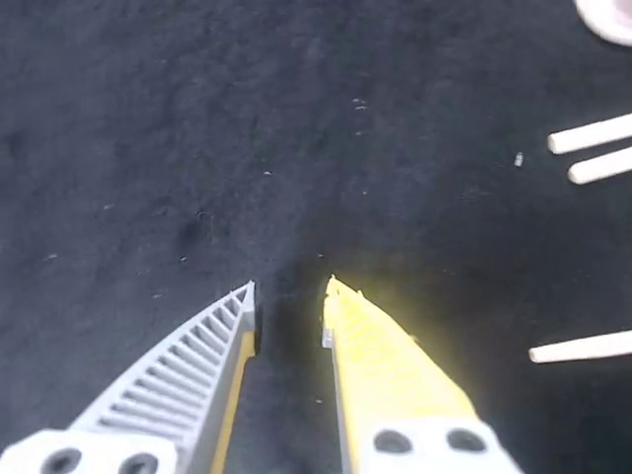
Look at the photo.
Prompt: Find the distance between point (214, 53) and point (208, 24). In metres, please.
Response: ~0.009 metres

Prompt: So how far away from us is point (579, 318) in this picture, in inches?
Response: Maybe 5.3 inches.

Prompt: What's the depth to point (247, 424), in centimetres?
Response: Approximately 13.8 centimetres.

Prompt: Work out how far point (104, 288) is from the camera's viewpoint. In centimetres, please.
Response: About 14.1 centimetres.

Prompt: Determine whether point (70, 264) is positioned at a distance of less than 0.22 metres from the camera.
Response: Yes.

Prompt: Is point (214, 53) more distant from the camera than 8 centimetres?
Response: Yes.

